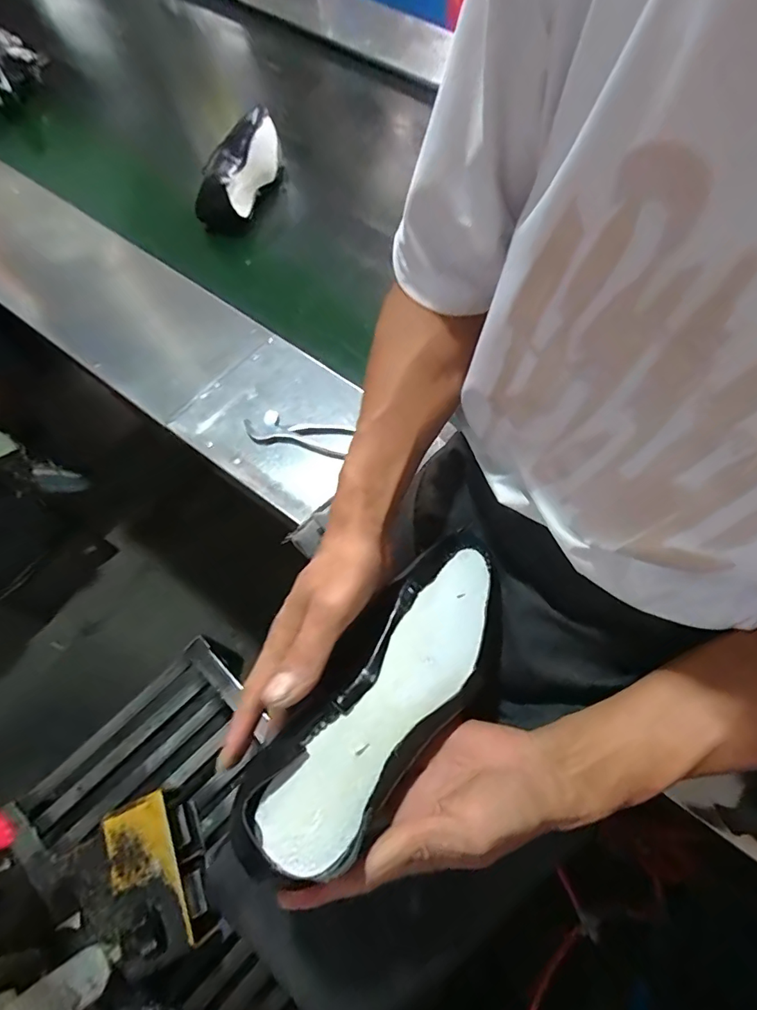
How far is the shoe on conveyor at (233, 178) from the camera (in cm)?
89.7
